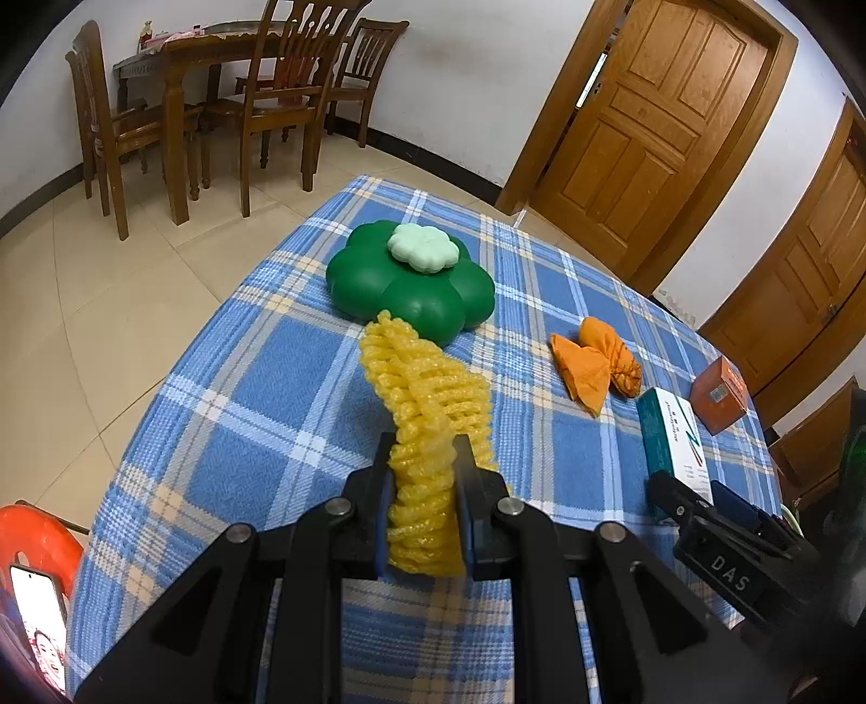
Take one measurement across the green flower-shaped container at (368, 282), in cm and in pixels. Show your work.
Actual size ≈ 9.2 cm
Opposite edges: (335, 254), (493, 306)
Size in pixels = √((493 − 335)² + (306 − 254)²) = 166 px
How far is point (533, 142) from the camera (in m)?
1.377
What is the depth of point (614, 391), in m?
0.201
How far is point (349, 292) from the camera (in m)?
0.158
